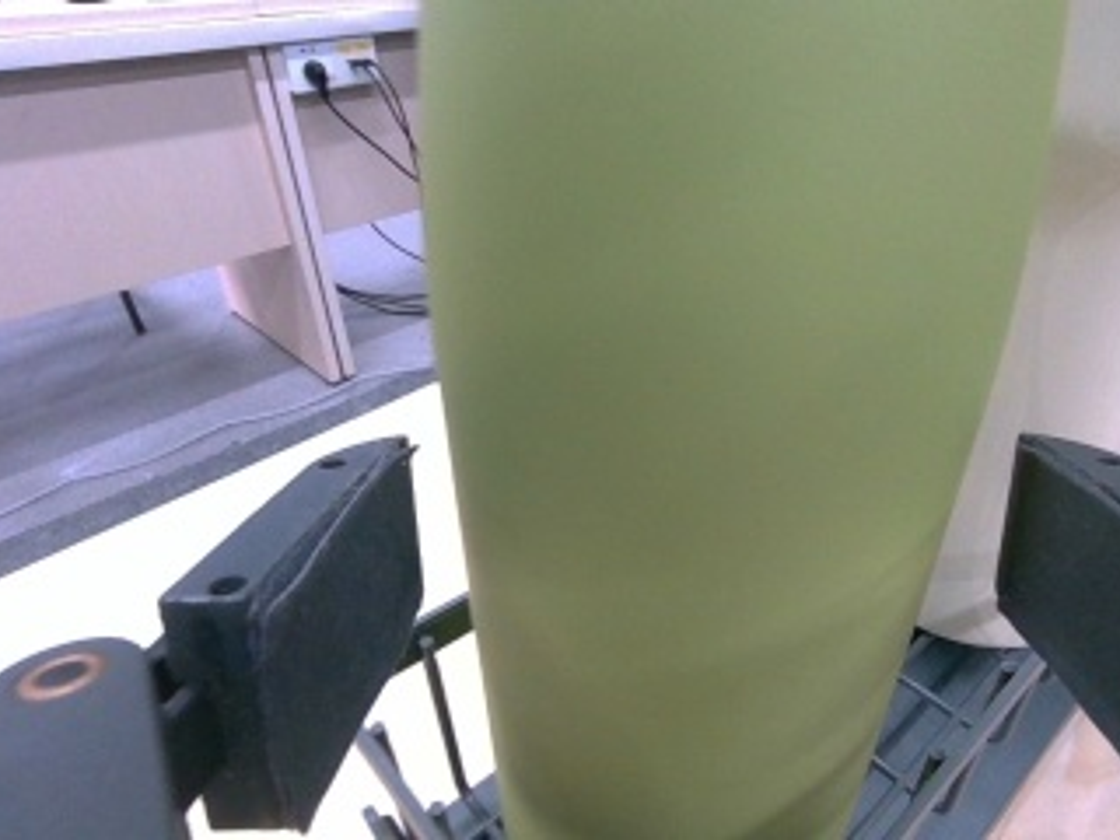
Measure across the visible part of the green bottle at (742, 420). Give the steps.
Real size: about 5.6 cm
Opposite edges: (449, 420), (978, 420)
Size in the image = 978 - 449 = 529 px
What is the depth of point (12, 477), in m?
1.431
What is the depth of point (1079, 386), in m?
0.165
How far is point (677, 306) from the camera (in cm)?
6.7
